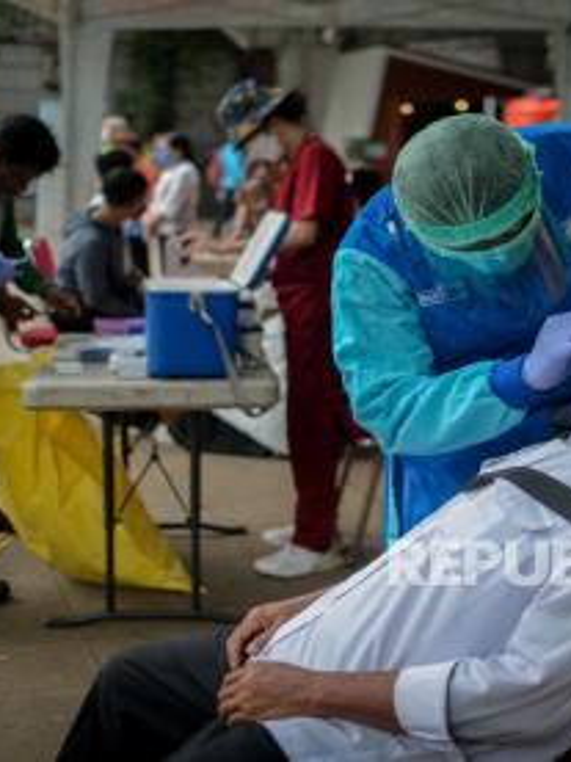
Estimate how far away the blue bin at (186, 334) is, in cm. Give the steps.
Edges: (191, 278), (191, 378)
Real span: about 29.5 cm
Apparent span = 378 - 278 = 100 px
Focal length: about 1210 px
Distance from the camera = focal length * real span / apparent span = 1210 * 29.5 / 100 = 356.9 cm
